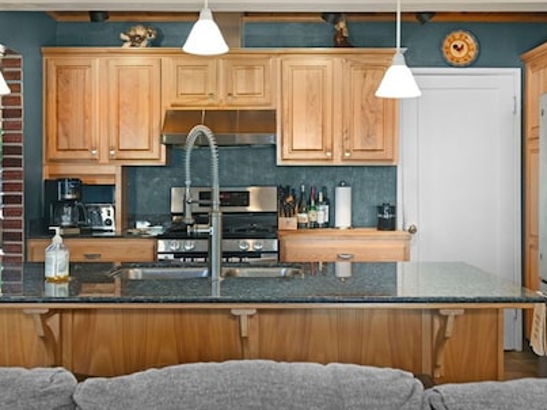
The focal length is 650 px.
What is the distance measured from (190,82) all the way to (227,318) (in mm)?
2824

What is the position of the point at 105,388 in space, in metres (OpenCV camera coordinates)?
(-0.34, 0.37, 1.31)

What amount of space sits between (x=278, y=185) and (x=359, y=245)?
2.82 feet

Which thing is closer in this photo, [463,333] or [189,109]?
[463,333]

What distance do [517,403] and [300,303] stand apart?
1.05 metres

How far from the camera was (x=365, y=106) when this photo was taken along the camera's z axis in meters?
4.82

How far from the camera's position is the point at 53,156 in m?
4.86

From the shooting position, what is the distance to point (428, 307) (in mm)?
2249

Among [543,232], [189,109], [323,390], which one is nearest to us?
[323,390]

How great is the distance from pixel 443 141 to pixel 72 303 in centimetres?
362

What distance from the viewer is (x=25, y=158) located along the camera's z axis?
4.49 metres

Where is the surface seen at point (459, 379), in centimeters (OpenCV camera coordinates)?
(69, 65, 241)

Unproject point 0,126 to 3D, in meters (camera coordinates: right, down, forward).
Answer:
(-1.74, -0.50, 4.17)

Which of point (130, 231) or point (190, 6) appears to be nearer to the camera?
point (190, 6)

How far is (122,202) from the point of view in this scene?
16.3 ft

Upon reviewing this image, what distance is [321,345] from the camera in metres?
2.42

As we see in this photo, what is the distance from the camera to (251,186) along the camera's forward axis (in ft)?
17.0

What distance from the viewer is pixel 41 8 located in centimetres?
415

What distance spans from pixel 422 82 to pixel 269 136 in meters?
1.39

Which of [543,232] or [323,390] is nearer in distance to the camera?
[323,390]

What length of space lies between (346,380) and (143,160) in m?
3.80

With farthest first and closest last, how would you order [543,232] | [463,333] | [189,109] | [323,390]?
[189,109]
[543,232]
[463,333]
[323,390]

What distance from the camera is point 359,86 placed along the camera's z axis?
4.83 m
